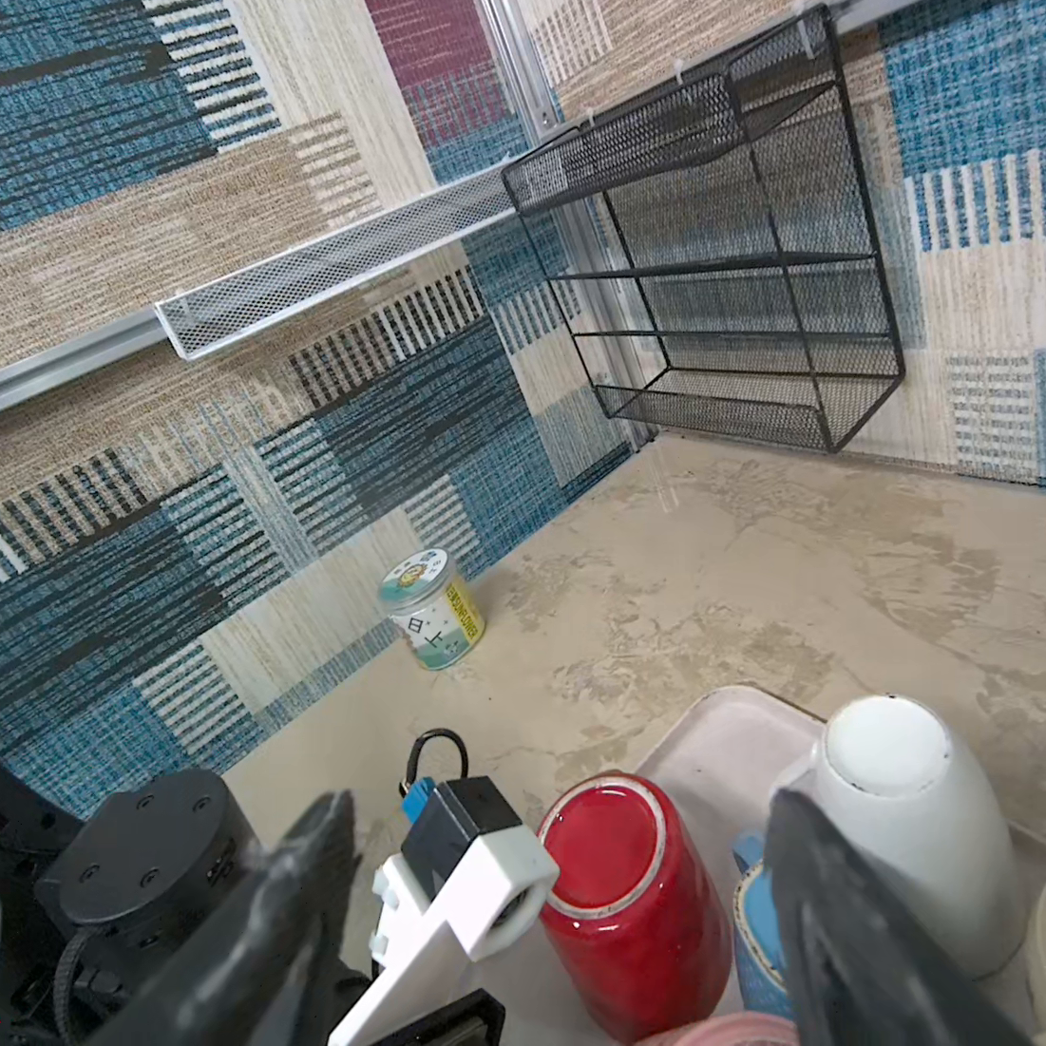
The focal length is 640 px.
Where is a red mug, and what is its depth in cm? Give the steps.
Pixel: (633, 917)
Edge pixels: (552, 944), (704, 870)
Size in the image = √((704 - 552)² + (944 - 870)²) = 169 px
Physical size ≈ 8.0 cm
Distance from the camera = focal length × physical size / size in the image = 640 × 8.0 / 169 = 30.3 cm
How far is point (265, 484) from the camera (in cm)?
71.7
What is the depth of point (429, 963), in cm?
22.9
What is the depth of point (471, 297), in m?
0.817
